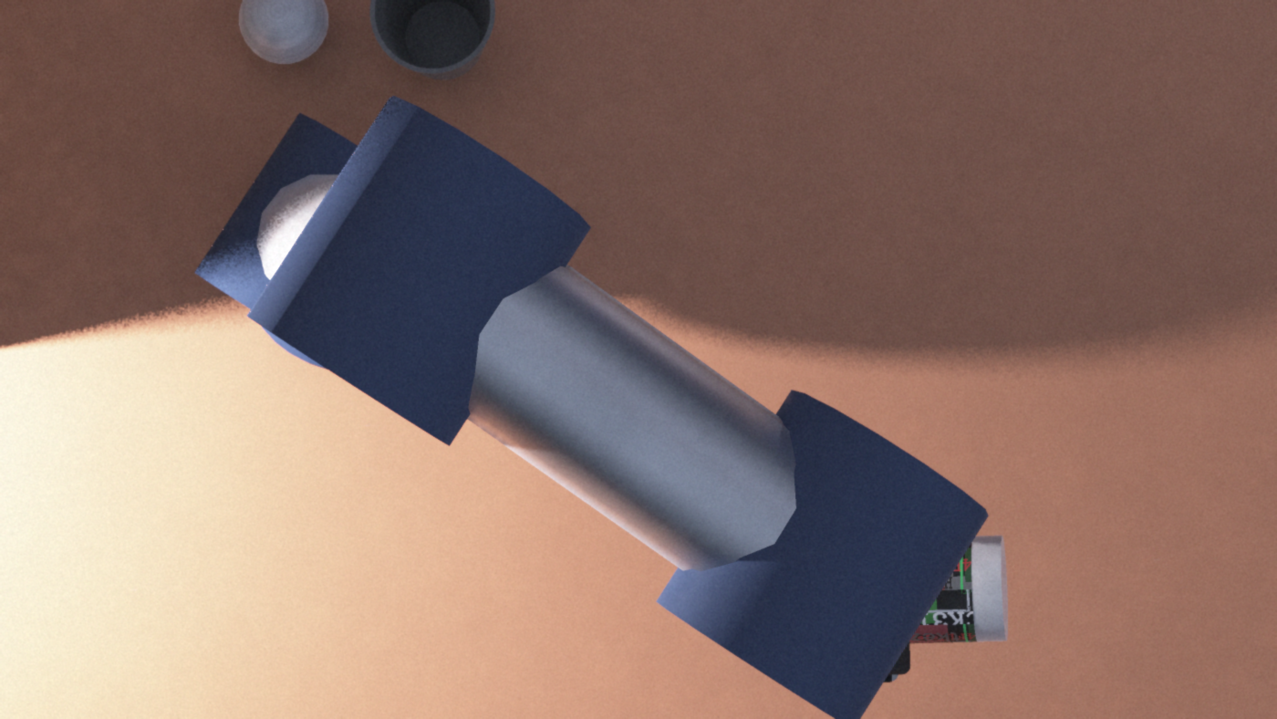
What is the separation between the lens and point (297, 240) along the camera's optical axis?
3.453 ft

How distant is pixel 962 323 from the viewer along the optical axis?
5.377 feet

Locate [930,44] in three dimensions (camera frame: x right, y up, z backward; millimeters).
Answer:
(190, 205, -1651)

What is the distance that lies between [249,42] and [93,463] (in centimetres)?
28.7

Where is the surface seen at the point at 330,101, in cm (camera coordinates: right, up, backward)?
(-20.0, 16.7, -164.7)

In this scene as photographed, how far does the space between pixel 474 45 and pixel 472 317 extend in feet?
2.125

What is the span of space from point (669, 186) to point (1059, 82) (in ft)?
0.860

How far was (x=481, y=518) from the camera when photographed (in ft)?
5.346

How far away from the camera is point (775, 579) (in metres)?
1.053

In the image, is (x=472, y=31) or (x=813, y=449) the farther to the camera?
(x=472, y=31)

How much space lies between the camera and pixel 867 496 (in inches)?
41.49

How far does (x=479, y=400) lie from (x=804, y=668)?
17.4 centimetres

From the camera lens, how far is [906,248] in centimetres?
164.2

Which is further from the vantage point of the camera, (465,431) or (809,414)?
(465,431)

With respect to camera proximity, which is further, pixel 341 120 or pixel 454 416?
pixel 341 120

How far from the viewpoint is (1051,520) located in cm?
163.1

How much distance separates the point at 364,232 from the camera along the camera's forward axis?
102.2cm
